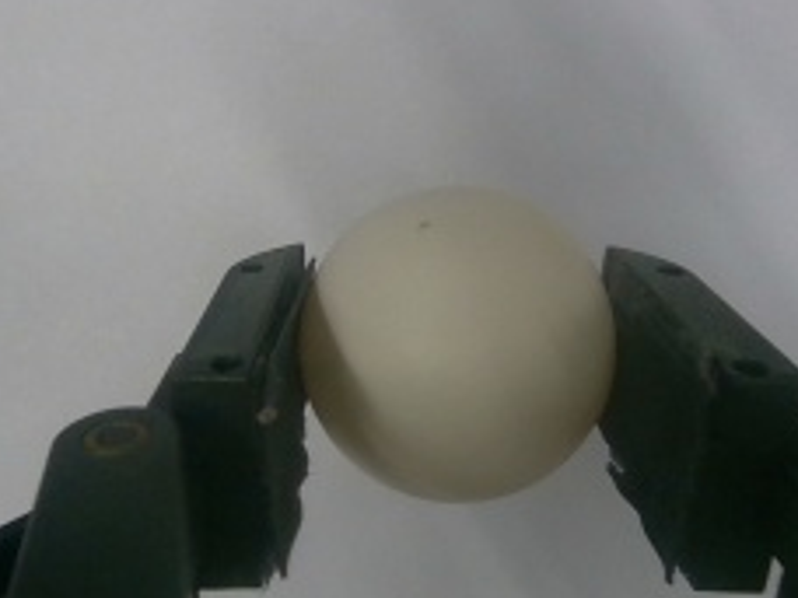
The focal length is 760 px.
<question>Would a ruler show the ball located at 456,326 as wider than 0.08 m? Return a boolean.</question>
<answer>False</answer>
<question>In this picture, how far from the camera is the ball located at 456,326?</question>
<answer>Looking through the camera, the ball located at 456,326 is about 0.07 m away.</answer>
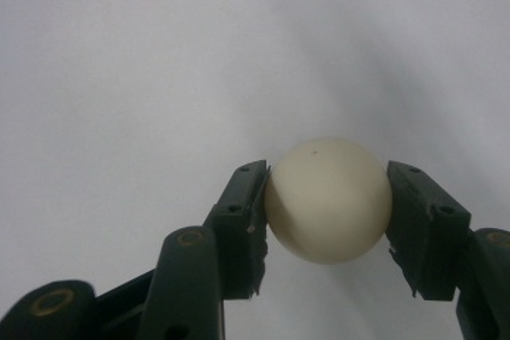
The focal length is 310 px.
<question>In this picture, how far from the camera is the ball located at 327,193?</question>
<answer>Looking through the camera, the ball located at 327,193 is about 0.07 m away.</answer>
